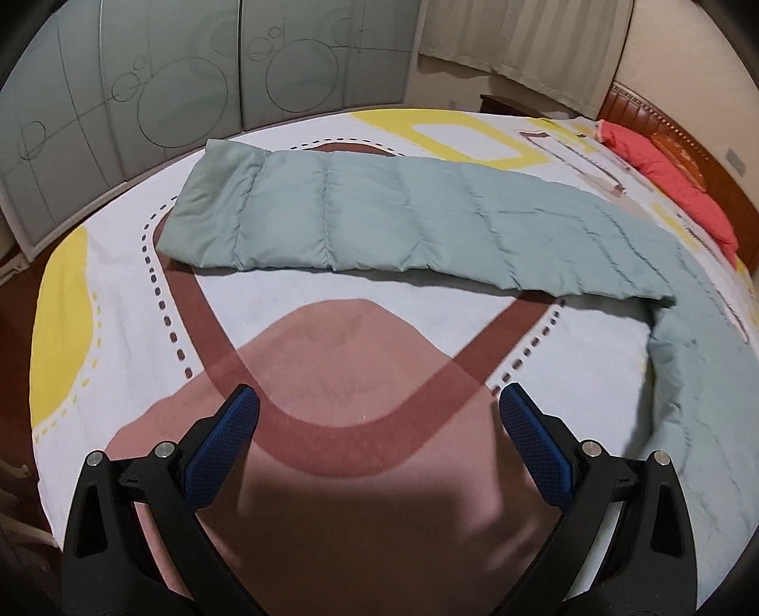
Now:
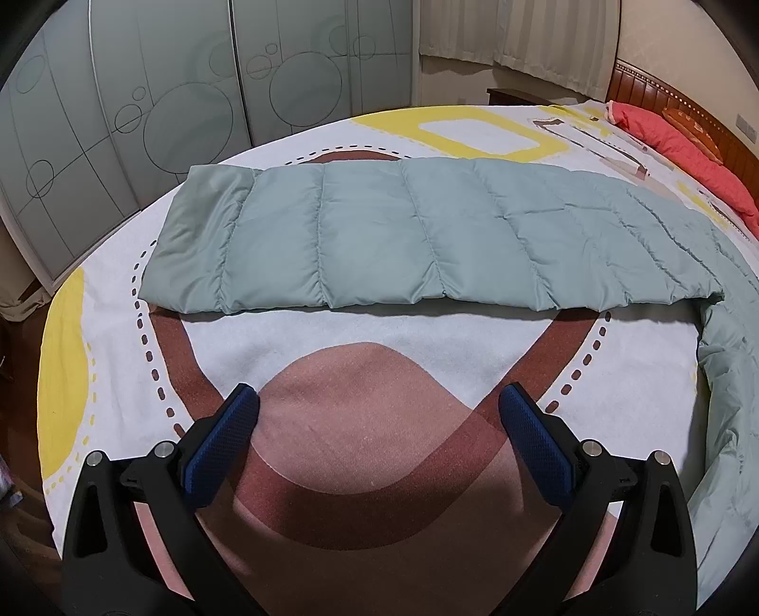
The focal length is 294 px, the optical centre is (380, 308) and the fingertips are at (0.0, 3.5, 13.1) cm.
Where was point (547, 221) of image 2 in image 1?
[517, 221]
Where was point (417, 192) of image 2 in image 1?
[408, 186]
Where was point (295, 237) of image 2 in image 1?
[305, 210]
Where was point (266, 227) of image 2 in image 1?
[279, 200]
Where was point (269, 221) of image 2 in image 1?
[281, 195]
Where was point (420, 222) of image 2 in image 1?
[410, 210]
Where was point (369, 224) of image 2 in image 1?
[368, 207]
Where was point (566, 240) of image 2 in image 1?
[532, 237]
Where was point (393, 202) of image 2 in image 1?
[388, 191]
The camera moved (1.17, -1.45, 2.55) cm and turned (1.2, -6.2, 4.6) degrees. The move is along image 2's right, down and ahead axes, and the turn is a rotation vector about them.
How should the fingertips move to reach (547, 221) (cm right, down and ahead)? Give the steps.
Match in image 1: (517, 221)
Lens distortion: too large to triangulate
Estimated depth ≈ 14.7 cm
Right of the camera ≈ 9.8 cm
Down from the camera ≈ -5.1 cm
Offset = (right, down, depth) − fingertips = (9.8, -5.1, 14.7) − (0.0, 3.5, 13.1) = (9.8, -8.6, 1.6) cm
Is that point where the fingertips would close? no
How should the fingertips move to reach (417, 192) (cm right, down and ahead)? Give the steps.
Match in image 1: (408, 186)
Lens distortion: small
With the camera's turn undone = (408, 186) rotated by (-1.2, 6.2, -4.6) degrees = (430, 188)
Parallax in x = 430 − 417 = 13 px
Pixels from centre = 430 − 380 = 50 px
Depth = (focal length × move right − pixels from centre × move ahead) / parallax = (294 × 1.17 − 50 × 2.55) / 13 = (343.98 − 127.5) / 13 = 216.48 / 13 = 16.7 cm
Right of the camera ≈ 2.2 cm
Down from the camera ≈ -7.0 cm
Offset = (right, down, depth) − fingertips = (2.2, -7.0, 16.7) − (0.0, 3.5, 13.1) = (2.2, -10.5, 3.6) cm
Is that point where the fingertips would close? no
